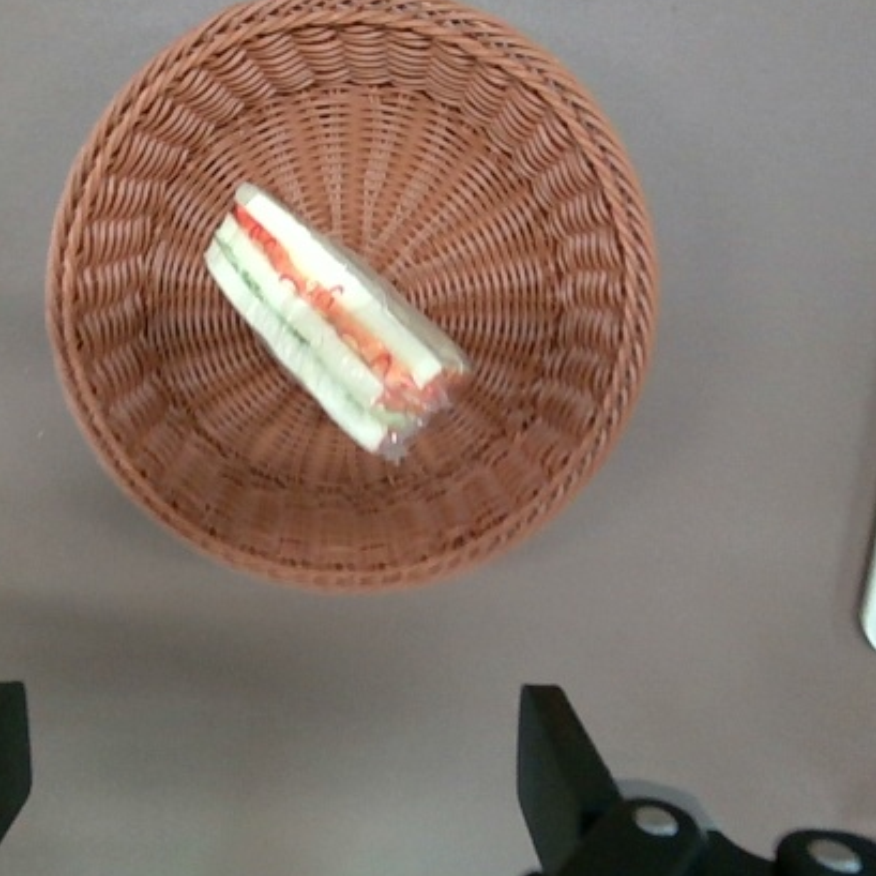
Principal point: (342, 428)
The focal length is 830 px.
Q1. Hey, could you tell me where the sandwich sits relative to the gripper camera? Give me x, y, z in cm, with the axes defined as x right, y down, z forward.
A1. [-0.5, -4.7, 35.7]

